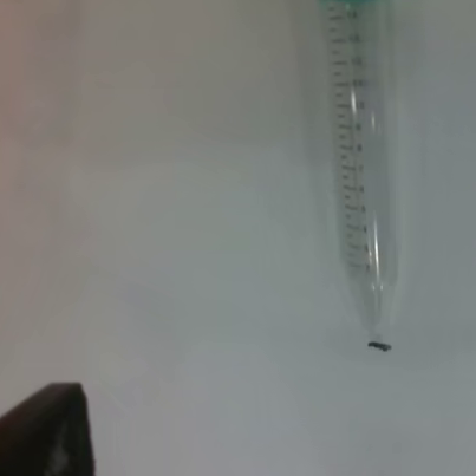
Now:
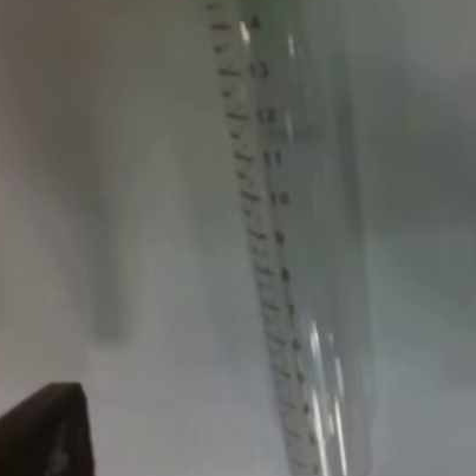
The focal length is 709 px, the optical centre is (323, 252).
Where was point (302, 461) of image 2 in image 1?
[359, 265]
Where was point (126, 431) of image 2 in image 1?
[255, 244]
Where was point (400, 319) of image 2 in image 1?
[422, 176]
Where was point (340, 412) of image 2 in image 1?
[384, 235]
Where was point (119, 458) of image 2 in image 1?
[249, 262]
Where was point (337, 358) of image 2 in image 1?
[383, 200]
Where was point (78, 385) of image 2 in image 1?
on the gripper
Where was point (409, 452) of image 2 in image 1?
[423, 263]
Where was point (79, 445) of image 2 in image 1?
on the gripper
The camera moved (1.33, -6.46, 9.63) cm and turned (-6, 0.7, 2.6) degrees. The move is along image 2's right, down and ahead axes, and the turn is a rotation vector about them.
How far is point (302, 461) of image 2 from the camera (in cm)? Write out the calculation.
In image 1: (359, 265)
Lens distortion: small
Without the rotation = (359, 265) rotated by (6, -0.7, -2.6) degrees = (349, 189)
Shift in y = 189 - 461 = -272 px
Pixels from centre = 189 - 252 = -63 px
Depth = (focal length * move down - pixels from centre * move ahead) / shift = (709 * (-6.46) - (-63) * 9.63) / (-272) = (-4580.14 - (-606.69)) / (-272) = -3973.45 / (-272) = 14.6 cm
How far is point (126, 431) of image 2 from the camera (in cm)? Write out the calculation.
In image 1: (255, 244)
Lens distortion: small
Without the rotation = (255, 244) rotated by (6, -0.7, -2.6) degrees = (244, 173)
Shift in y = 173 - 431 = -258 px
Pixels from centre = 173 - 252 = -79 px
Depth = (focal length * move down - pixels from centre * move ahead) / shift = (709 * (-6.46) - (-79) * 9.63) / (-258) = (-4580.14 - (-760.77)) / (-258) = -3819.37 / (-258) = 14.8 cm
